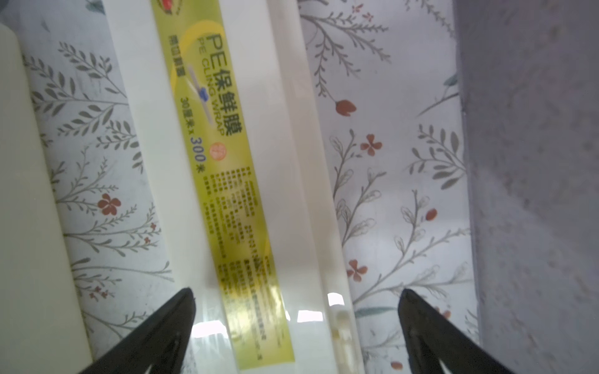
Q1. Pick the nearer of the spot at pixel 93,16 and the yellow-green label @ 220,161. Format: JSON
A1. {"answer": "yellow-green label @ 220,161"}

Q2. Who's closer to the camera, the spot at pixel 542,81 or the spot at pixel 49,196? Format: JSON
A2. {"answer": "spot at pixel 542,81"}

Q3. Who's closer to the camera, the spot at pixel 450,305 or the spot at pixel 208,105? Format: JSON
A3. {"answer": "spot at pixel 208,105"}

Q4. The spot at pixel 265,141 — depth? Measure in m. Format: JSON
A4. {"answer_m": 0.106}

